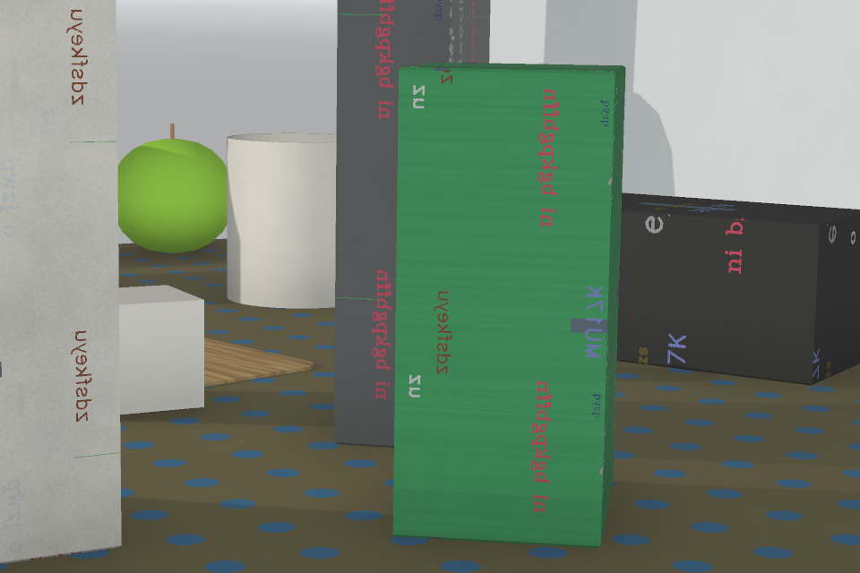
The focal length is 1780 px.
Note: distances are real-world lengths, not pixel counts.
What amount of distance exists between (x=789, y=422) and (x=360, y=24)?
0.234 meters

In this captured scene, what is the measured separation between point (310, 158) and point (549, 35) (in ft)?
0.904

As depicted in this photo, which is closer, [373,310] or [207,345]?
[373,310]

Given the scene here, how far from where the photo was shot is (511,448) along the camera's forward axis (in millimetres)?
529

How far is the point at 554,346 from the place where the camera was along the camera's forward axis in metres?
0.523

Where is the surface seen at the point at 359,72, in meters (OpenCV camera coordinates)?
(-0.025, -0.076, 0.634)

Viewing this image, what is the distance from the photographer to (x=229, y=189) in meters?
0.983

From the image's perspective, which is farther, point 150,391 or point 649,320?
point 649,320

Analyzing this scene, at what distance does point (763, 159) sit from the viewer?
3.255 feet

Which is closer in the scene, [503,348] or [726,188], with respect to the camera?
[503,348]

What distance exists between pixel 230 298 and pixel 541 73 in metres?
0.504

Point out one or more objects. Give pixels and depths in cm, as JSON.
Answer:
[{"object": "mug", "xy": [281, 219], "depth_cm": 96.0}]

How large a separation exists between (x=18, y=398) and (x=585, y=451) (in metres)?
0.164

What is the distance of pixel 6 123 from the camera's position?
19.25 inches

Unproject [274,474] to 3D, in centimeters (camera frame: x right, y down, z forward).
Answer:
(-5.3, 6.5, 61.0)

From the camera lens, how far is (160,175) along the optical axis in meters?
1.150

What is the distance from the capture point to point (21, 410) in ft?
1.647

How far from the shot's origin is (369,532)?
54.3 centimetres
